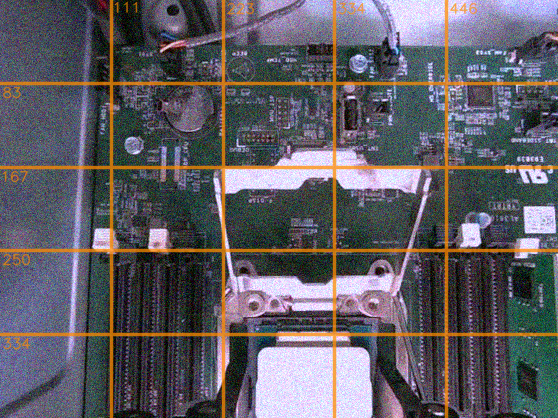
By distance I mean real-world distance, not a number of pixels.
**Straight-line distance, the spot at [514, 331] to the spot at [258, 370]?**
around 9.8 cm

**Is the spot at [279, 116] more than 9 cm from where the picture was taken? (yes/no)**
yes

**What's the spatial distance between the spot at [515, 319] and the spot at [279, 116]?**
around 12.2 cm

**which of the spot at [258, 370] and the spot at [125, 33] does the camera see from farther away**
the spot at [125, 33]

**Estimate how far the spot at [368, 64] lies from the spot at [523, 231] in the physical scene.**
around 9.5 cm

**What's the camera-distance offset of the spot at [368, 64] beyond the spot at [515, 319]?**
around 2.2 cm

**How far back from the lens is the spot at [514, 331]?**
around 14.5 cm

